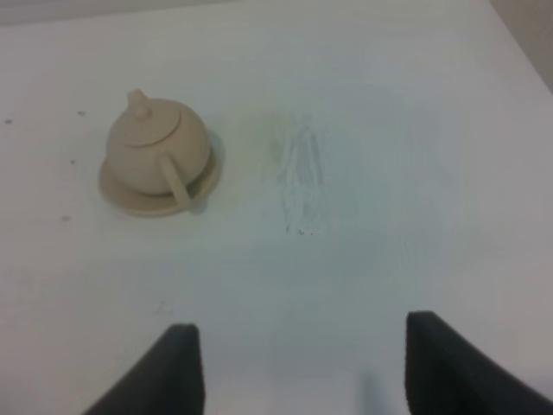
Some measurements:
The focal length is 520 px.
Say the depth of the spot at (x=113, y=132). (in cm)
It's roughly 43.7 cm from the lens.

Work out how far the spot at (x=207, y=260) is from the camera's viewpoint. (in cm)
I'd say 41.6 cm.

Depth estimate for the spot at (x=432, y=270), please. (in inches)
Roughly 15.5 in.

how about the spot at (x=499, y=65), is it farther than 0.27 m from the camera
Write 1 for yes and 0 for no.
1

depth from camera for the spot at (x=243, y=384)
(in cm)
34.7 cm.

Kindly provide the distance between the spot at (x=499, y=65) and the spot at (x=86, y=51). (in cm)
My estimate is 46.6 cm.

